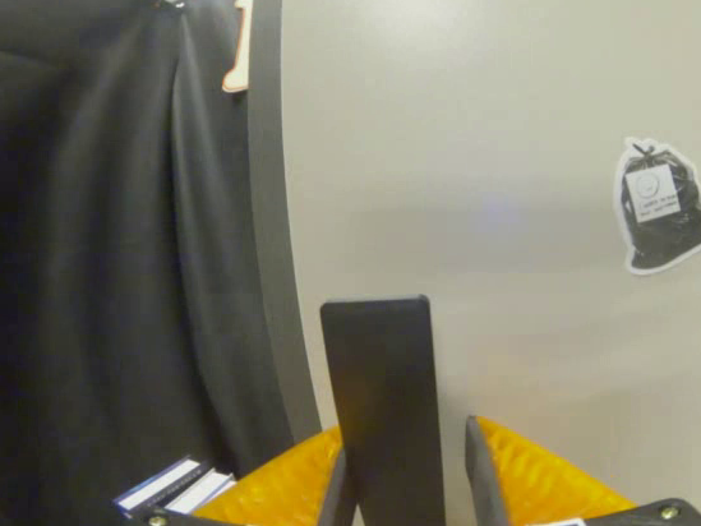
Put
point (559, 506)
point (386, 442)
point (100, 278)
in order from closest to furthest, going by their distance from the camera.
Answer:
point (559, 506)
point (386, 442)
point (100, 278)

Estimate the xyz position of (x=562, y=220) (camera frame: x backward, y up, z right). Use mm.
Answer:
(-142, 19, 79)

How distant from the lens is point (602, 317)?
0.14 metres

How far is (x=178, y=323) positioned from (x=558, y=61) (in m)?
0.75

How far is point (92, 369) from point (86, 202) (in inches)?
13.33

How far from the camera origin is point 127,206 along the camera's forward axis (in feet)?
2.27

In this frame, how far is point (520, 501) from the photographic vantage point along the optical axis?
0.294 feet

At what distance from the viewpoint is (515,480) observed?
0.326 ft

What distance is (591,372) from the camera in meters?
0.14

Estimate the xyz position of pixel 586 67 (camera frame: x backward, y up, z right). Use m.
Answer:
(-0.134, 0.094, 0.093)

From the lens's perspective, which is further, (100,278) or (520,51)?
(100,278)

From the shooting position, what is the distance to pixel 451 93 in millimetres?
145

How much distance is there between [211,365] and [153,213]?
0.34 m

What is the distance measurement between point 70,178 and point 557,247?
0.78 meters

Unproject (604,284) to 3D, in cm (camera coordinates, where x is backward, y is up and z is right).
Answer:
(-14.1, -1.0, 9.8)

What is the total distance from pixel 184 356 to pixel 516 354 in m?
0.70

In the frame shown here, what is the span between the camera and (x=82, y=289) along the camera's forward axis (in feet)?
2.09

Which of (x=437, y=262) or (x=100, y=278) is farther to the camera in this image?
(x=100, y=278)

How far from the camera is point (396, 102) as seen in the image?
5.87 inches

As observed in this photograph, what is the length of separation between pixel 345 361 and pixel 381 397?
0.02 metres

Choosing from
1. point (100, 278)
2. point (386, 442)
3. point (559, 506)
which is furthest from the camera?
point (100, 278)

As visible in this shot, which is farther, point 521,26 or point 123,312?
point 123,312

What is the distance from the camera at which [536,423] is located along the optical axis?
0.489 ft
